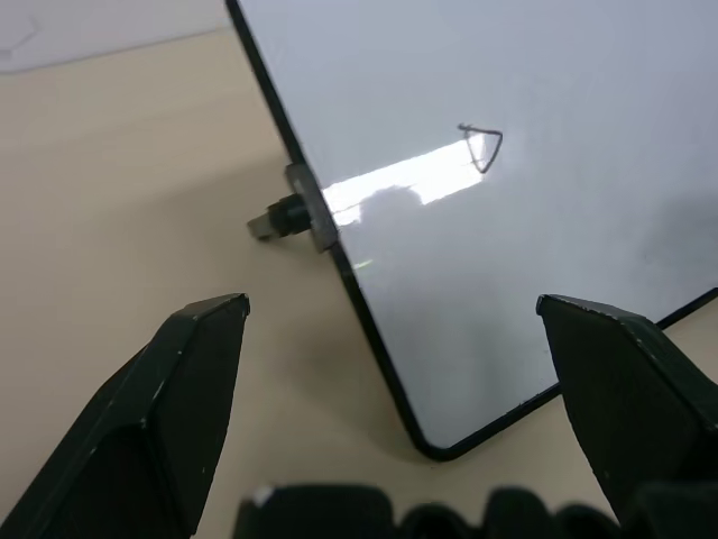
Looking at the spot at [155, 352] and the spot at [498, 407], the one further back is the spot at [498, 407].
Between the spot at [577, 189] and the spot at [404, 384], the one more in the foreground is the spot at [404, 384].
Relative to the camera, the spot at [597, 253] sits at a depth of 6.7in.
Of the spot at [473, 199] and the spot at [623, 436], the one with the larger depth is the spot at [473, 199].
The real-world distance between the spot at [597, 253] and the spot at [404, 384] is approximately 3.6in.
